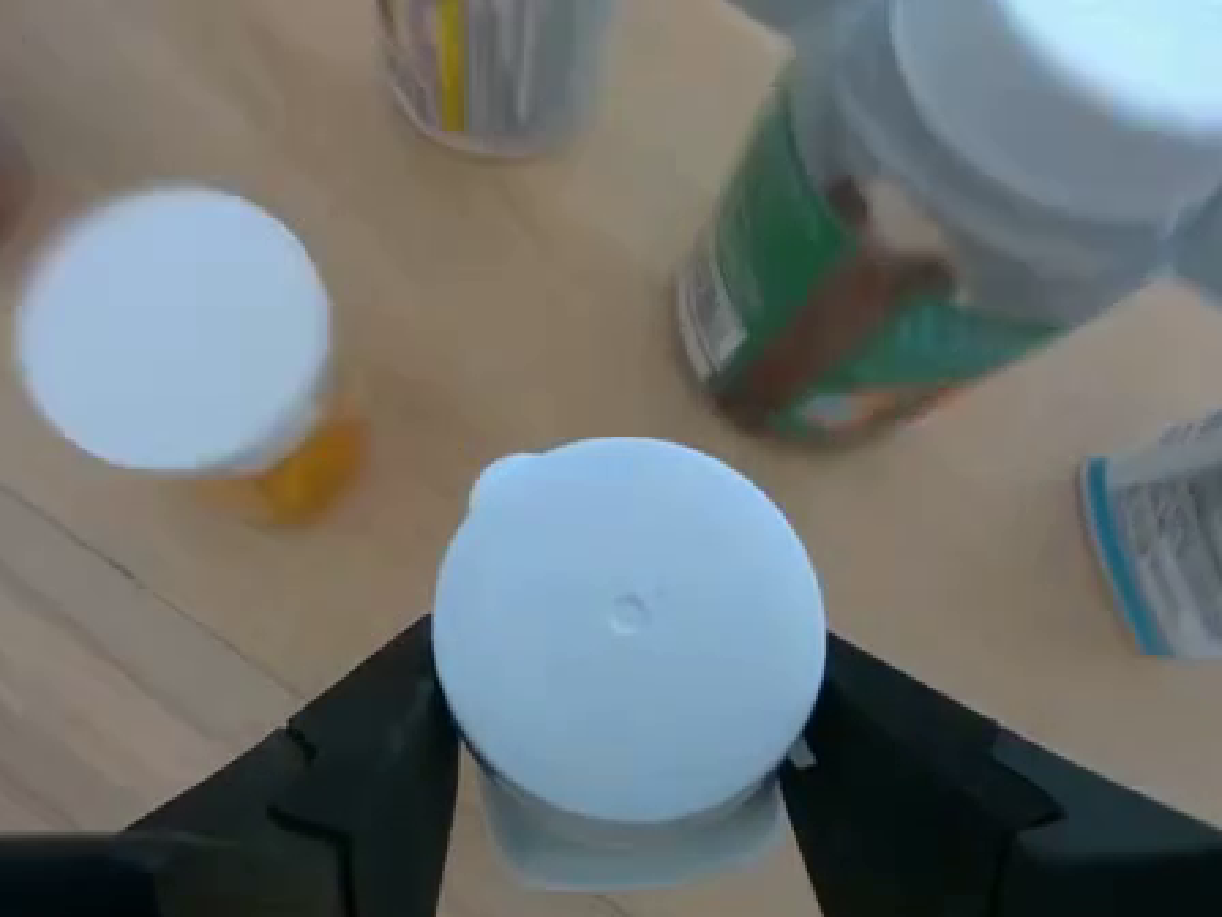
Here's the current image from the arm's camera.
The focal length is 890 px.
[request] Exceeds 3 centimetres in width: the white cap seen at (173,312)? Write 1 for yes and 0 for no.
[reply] 1
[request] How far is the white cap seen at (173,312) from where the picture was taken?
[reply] ~13.3 centimetres
